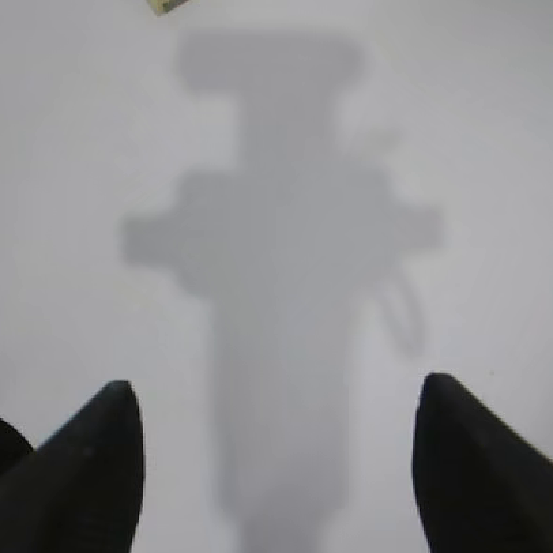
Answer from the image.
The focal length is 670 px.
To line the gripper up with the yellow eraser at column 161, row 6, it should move 51 mm left and 63 mm up.
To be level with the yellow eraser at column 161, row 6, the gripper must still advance 238 mm.
